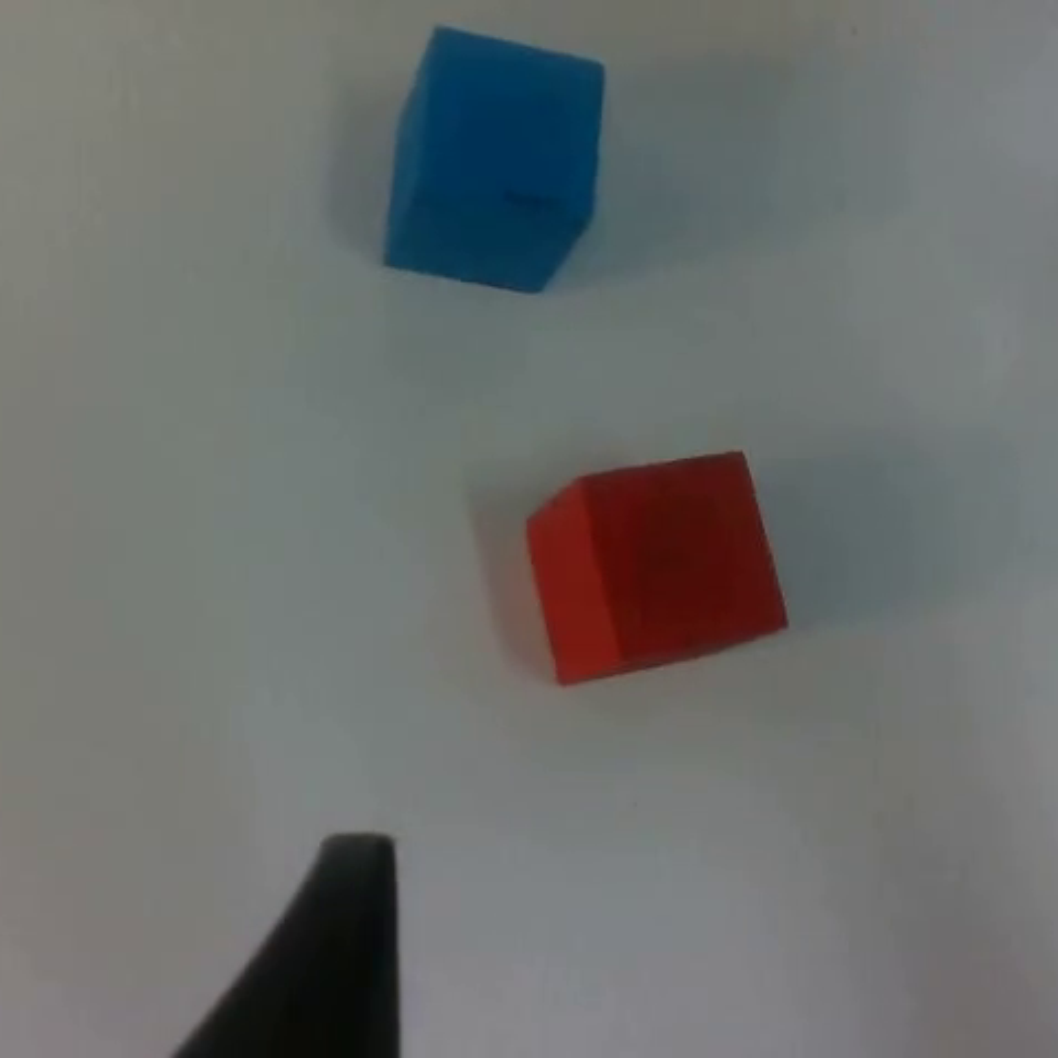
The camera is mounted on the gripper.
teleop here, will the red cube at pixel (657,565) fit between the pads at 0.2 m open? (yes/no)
yes
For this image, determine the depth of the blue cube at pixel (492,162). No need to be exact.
The camera is 36 cm from the blue cube at pixel (492,162).
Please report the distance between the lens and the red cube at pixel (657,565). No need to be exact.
Approximately 34 cm.
